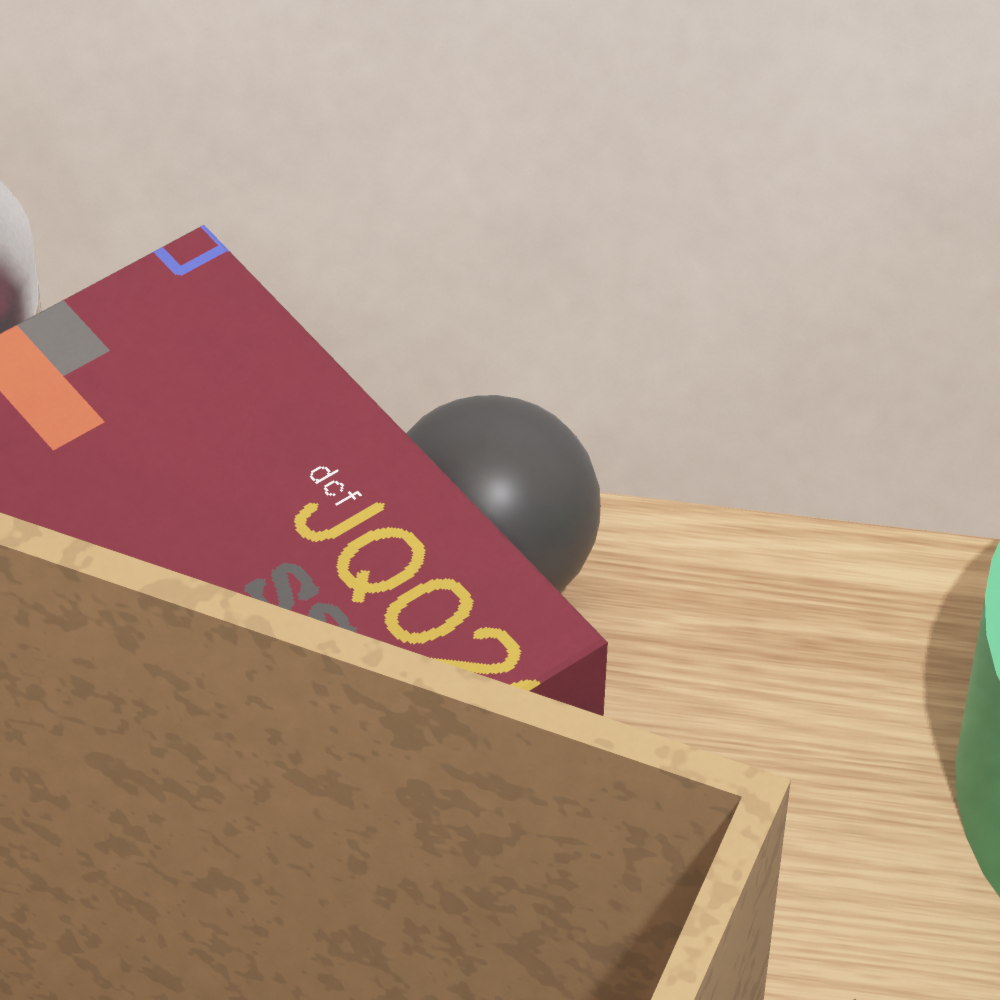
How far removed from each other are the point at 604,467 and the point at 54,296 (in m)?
0.185

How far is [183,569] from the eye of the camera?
628mm

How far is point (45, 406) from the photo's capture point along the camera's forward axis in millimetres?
648

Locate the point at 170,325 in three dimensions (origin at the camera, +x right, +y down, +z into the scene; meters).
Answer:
(-0.055, -0.029, 0.660)

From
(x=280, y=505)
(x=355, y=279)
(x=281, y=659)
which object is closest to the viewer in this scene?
(x=281, y=659)

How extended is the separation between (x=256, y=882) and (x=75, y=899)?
0.106 ft

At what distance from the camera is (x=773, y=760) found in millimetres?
700

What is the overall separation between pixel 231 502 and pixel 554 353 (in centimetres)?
60.9

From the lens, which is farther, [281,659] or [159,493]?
[159,493]

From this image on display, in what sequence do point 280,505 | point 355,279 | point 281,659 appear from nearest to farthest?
point 281,659 < point 280,505 < point 355,279

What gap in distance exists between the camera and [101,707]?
46.7 centimetres

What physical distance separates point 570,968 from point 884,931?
0.713ft

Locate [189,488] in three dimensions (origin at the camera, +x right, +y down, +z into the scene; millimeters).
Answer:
(-50, -2, 638)

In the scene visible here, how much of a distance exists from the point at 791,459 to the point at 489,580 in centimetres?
64.5

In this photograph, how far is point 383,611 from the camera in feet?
2.044

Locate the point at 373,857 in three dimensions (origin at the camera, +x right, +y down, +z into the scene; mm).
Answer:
(-15, 42, 468)

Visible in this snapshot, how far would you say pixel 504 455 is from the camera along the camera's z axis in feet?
2.271

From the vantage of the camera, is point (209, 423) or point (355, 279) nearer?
point (209, 423)

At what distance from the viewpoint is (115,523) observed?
633 mm

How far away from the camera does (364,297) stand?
4.043 ft

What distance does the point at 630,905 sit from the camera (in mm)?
454

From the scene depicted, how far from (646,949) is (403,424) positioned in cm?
82.3

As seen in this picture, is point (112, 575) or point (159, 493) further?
point (159, 493)
